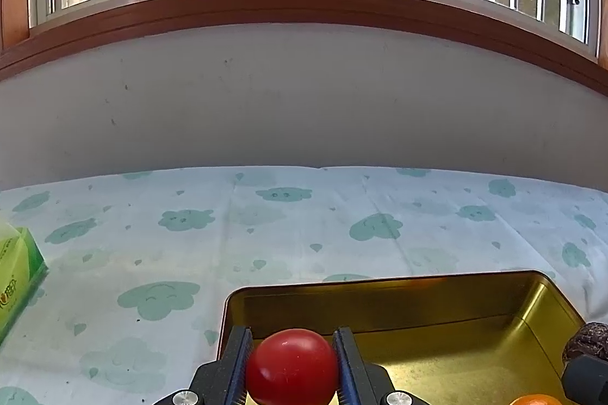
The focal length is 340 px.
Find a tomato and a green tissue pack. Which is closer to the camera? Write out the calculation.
Tomato: at (293, 375), depth ≈ 9.5 cm
Green tissue pack: at (12, 262), depth ≈ 21.8 cm
Compare the depths: 9.5 < 21.8
Closer to the camera: tomato
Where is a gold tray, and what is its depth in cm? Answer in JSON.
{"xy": [471, 343], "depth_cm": 21.5}
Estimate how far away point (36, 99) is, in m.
0.491
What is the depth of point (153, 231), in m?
0.337
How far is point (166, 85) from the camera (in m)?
0.509
